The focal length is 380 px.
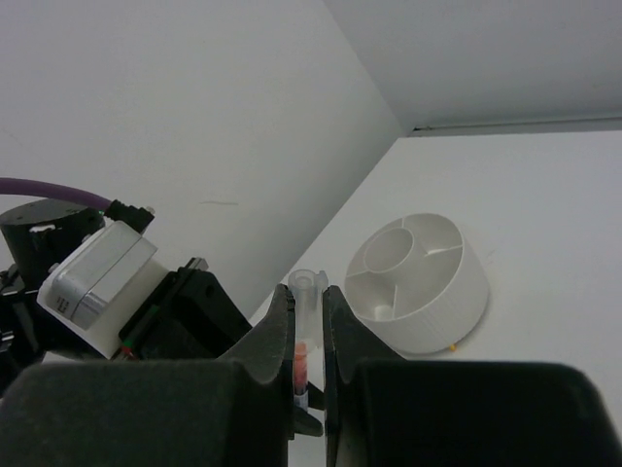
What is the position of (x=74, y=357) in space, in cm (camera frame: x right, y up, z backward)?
(-16.3, -8.2, -25.6)

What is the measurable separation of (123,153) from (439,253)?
52.6cm

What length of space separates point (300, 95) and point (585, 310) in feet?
1.989

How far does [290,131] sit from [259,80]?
0.112 m

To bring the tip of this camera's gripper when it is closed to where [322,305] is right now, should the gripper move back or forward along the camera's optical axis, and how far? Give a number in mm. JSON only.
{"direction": "back", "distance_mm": 21}

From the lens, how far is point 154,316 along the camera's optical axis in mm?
209

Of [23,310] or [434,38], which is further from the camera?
[434,38]

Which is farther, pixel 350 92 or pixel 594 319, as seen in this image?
pixel 350 92

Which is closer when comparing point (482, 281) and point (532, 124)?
point (482, 281)

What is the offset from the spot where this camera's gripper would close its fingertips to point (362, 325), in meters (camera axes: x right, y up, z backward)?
(0.014, 0.000, 0.047)

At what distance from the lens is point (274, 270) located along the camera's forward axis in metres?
0.813

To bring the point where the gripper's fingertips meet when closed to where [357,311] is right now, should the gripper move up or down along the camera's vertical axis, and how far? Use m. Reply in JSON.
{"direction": "down", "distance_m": 0.064}

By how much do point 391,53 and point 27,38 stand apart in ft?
1.954

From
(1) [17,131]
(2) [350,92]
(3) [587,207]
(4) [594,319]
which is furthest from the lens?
(2) [350,92]

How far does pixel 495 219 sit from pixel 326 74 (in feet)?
1.538

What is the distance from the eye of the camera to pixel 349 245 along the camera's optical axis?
66.3cm

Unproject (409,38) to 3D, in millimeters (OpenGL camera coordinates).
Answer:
(168, 353, -678)

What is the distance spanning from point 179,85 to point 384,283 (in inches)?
19.57

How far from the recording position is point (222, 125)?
2.294 feet

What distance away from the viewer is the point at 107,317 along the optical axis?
0.643 feet

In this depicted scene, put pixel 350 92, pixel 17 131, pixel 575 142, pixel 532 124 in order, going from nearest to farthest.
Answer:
1. pixel 575 142
2. pixel 17 131
3. pixel 532 124
4. pixel 350 92

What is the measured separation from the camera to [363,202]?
2.384 feet

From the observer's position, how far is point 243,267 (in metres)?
0.777

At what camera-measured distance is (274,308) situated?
11.8cm

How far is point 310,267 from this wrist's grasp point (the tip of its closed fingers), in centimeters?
54.6

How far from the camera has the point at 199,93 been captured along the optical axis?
66.9 cm

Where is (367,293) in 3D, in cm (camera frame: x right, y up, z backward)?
(6.4, -7.1, -47.3)
